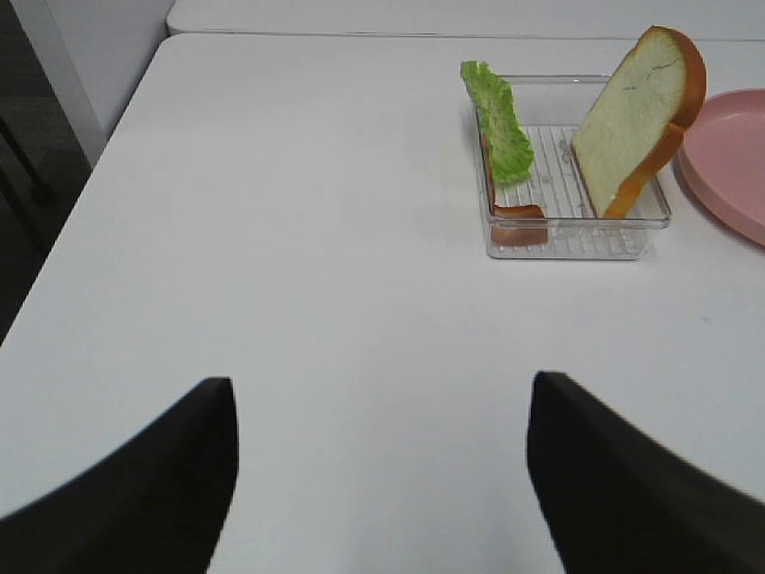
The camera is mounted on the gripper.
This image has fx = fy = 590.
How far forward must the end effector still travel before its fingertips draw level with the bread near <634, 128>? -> 36.1 centimeters
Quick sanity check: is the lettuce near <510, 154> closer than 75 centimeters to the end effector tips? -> yes
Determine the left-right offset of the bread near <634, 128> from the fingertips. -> 20.1 centimeters right
